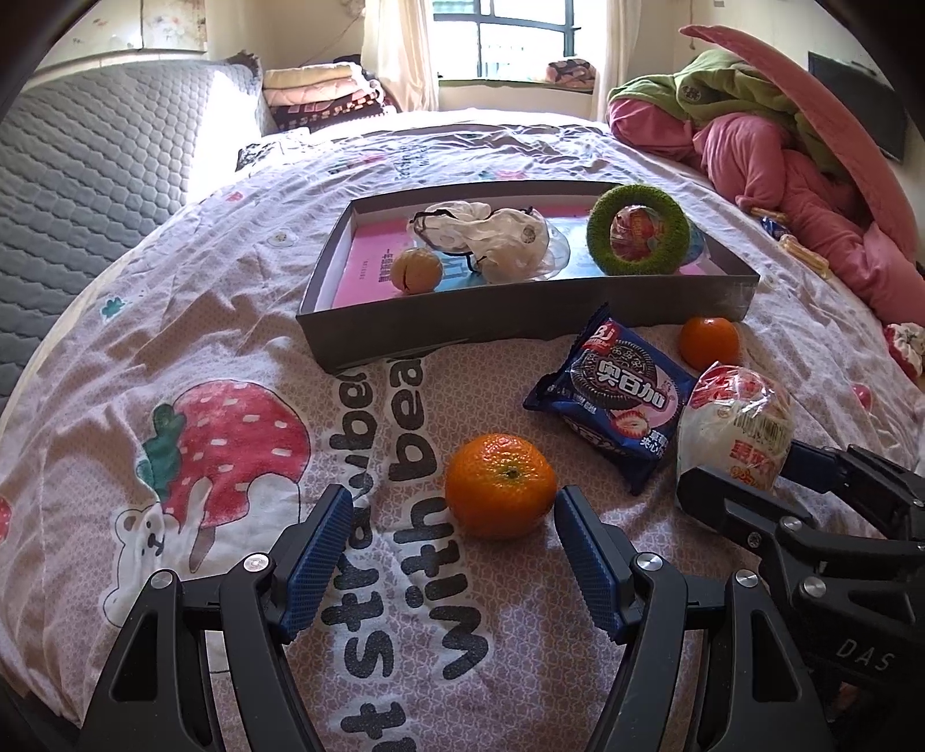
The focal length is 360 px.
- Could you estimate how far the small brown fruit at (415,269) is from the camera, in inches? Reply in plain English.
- The distance between the lens and the small brown fruit at (415,269) is 7.9 in.
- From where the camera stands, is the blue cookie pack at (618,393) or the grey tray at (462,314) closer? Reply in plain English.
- Looking at the blue cookie pack at (618,393) and the grey tray at (462,314), the camera sits closer to the blue cookie pack.
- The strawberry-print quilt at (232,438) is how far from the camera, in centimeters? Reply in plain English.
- In camera coordinates, the strawberry-print quilt at (232,438) has a depth of 14.1 cm.
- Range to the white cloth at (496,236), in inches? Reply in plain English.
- The white cloth at (496,236) lies at roughly 6.7 in from the camera.
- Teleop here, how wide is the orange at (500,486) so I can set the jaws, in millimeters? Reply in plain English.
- To grasp the orange at (500,486), the gripper must open about 38 mm.
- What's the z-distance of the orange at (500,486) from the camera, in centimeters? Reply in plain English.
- The depth of the orange at (500,486) is 11.0 cm.
